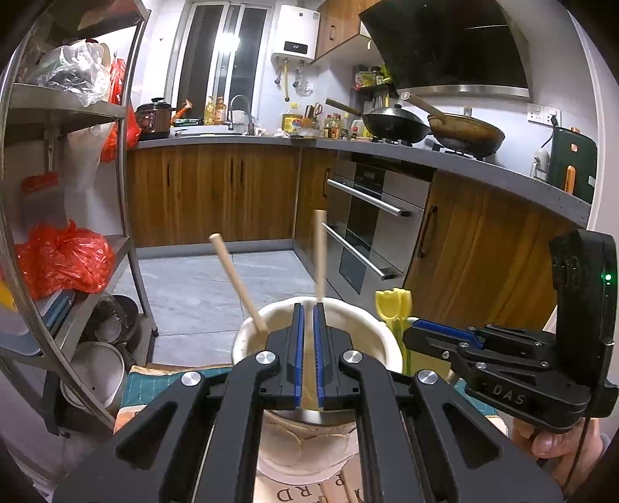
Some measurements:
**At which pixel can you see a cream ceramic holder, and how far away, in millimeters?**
(371, 329), 126 millimeters

